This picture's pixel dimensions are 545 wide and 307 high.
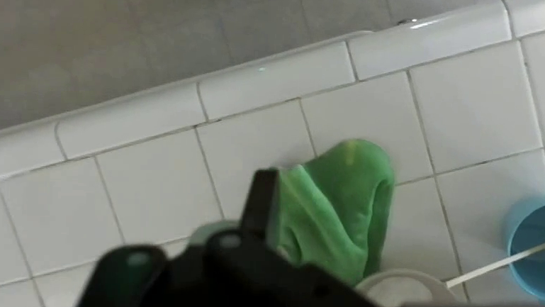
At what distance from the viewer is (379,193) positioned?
20.37 inches

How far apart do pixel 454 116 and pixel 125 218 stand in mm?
359

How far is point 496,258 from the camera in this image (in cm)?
52.5

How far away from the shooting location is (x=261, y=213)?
13.2 centimetres

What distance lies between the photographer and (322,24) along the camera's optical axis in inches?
57.18

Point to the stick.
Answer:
(488, 269)

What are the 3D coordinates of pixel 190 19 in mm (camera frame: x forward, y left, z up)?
(1497, 230, 383)

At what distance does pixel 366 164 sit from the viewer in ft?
1.683

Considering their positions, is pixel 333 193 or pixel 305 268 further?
pixel 333 193

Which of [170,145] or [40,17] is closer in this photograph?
[170,145]

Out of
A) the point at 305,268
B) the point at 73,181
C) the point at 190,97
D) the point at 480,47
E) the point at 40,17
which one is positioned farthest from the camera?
the point at 40,17

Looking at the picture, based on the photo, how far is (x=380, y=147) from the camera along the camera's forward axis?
0.517 meters

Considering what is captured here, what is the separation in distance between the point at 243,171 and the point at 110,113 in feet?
0.491

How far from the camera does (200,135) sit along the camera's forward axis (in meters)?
0.542

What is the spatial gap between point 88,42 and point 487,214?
1.332 m

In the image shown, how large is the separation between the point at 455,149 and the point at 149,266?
17.81 inches

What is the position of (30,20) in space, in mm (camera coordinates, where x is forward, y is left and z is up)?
(1555, 689, 385)

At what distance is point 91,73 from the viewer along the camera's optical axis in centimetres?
157.2
